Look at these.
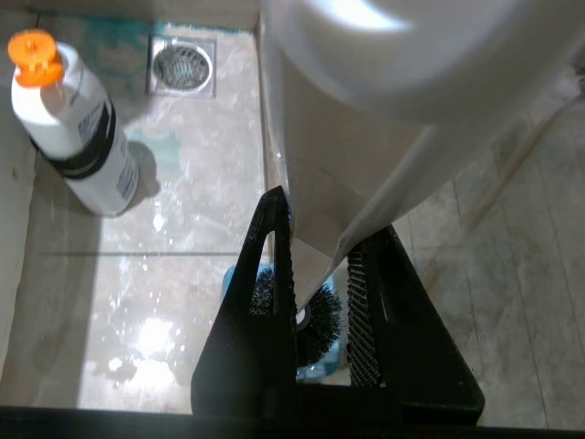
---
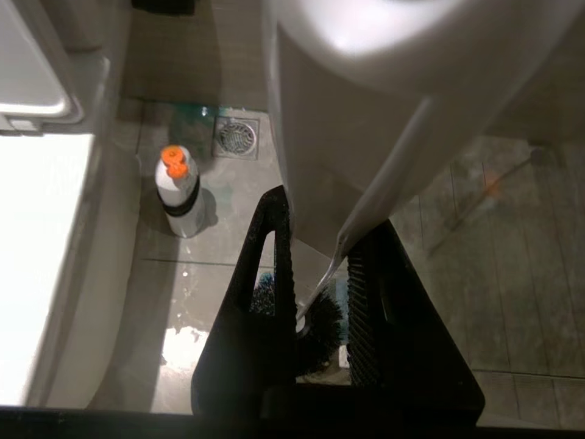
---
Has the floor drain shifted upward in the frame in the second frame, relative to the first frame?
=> no
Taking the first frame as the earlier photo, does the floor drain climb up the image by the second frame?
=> no
